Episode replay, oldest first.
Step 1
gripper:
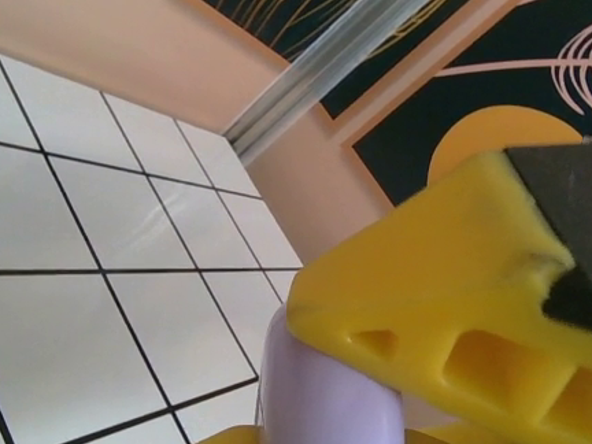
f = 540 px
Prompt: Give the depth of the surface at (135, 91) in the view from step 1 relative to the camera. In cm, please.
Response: 57.0

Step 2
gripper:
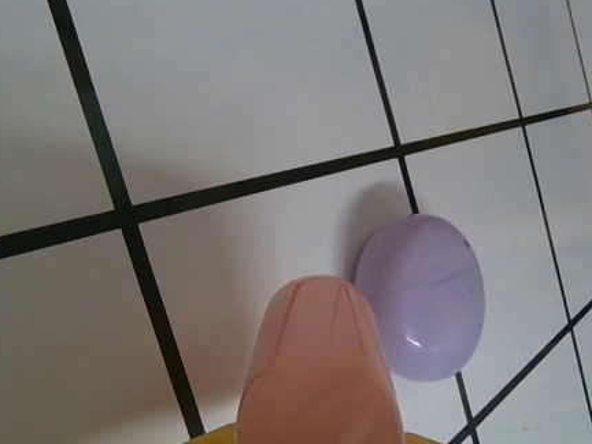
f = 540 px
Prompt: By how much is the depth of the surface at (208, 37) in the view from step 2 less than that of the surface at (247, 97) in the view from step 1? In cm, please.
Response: 55.9

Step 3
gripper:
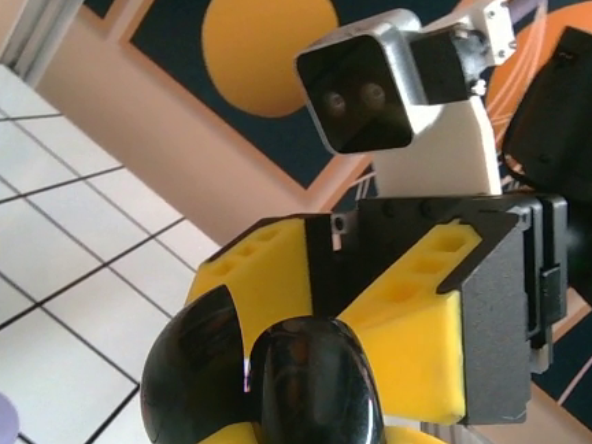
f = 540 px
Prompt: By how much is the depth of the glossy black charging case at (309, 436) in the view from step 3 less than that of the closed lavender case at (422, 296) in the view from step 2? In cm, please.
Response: 7.2

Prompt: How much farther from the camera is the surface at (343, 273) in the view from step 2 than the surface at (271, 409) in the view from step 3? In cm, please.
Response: 7.5

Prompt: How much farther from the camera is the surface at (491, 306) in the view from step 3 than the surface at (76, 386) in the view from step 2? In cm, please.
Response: 3.5

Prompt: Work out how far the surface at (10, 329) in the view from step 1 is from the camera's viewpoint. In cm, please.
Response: 27.3

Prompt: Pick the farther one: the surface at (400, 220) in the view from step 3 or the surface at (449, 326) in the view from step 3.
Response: surface at (400, 220) in the view from step 3

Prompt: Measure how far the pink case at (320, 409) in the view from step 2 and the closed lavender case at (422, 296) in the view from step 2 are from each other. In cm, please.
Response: 9.1

